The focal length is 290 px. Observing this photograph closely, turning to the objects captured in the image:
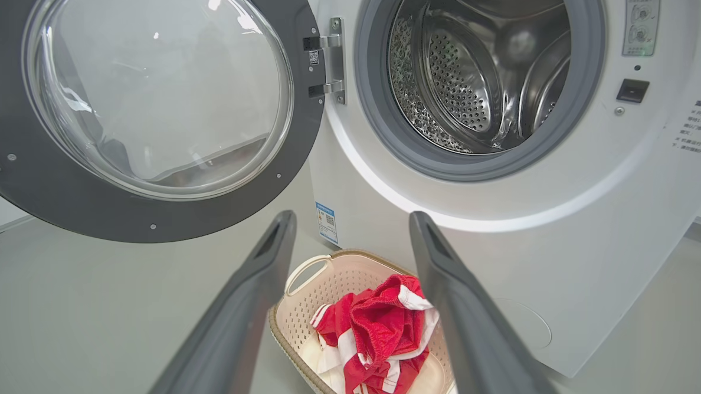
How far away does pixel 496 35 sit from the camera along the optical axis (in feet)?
1.997

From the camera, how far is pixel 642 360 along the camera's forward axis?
49.6cm

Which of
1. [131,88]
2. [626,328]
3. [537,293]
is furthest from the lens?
[626,328]

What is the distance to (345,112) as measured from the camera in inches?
20.36

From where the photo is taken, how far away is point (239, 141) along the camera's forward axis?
396 millimetres

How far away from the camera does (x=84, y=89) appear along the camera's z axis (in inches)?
10.73

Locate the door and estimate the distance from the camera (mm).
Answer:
[294,39], 402 mm

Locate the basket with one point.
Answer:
(347, 256)

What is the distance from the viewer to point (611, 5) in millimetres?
252

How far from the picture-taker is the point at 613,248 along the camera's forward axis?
0.328 metres

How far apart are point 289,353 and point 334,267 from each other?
185mm

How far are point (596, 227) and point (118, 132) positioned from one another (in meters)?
0.544

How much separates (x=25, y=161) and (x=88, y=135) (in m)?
0.067

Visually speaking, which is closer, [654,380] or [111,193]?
[111,193]

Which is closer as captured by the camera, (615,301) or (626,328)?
(615,301)

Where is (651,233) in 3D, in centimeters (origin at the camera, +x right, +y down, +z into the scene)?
(31.1, 3.8, 29.8)

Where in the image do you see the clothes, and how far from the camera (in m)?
[372, 329], 0.407 m

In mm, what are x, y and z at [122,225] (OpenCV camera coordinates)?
(-293, 37, 357)

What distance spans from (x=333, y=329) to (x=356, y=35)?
18.32 inches

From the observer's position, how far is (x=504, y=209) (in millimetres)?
409
